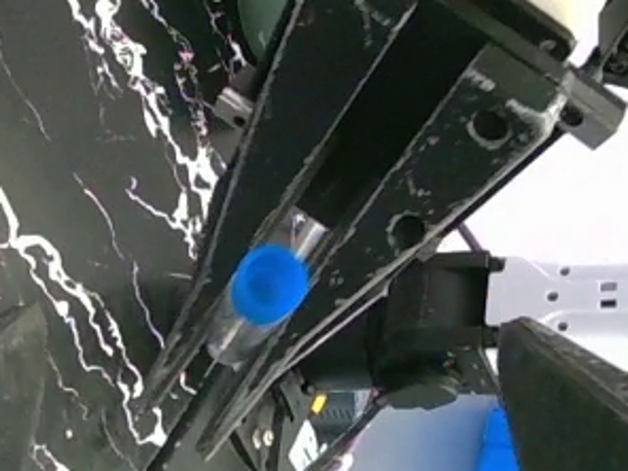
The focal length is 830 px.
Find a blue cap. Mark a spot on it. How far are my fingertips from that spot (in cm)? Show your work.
Where the fingertips would meet: at (274, 329), depth: about 14.9 cm
Blue cap: at (270, 283), depth: about 14.9 cm
Forward = object depth - fingertip depth = 14.9 - 14.9 = 0.0 cm
Right of the fingertips: about -0.1 cm
Down from the fingertips: about -0.8 cm
Straight-line distance = sqrt(forward^2 + right^2 + down^2) = sqrt(0.0^2 + (-0.1)^2 + (-0.8)^2) = 0.8 cm
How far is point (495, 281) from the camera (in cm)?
48.6
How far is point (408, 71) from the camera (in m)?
0.185
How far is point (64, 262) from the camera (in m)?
0.405
